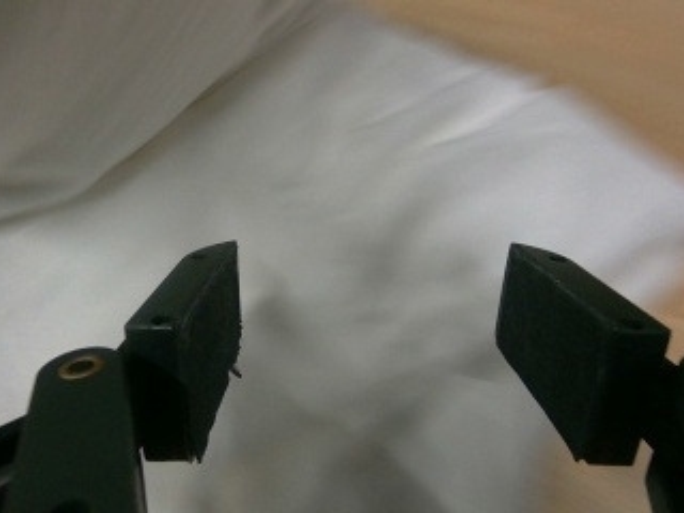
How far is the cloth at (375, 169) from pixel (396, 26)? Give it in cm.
Around 12.7 cm.
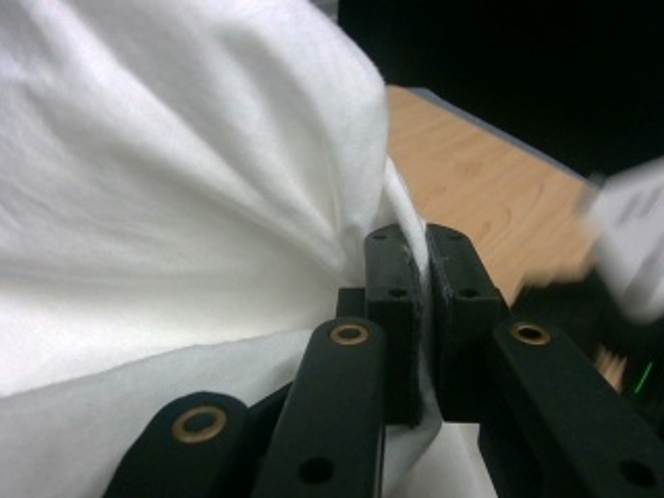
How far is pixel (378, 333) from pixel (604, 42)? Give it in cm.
Around 107.9 cm.
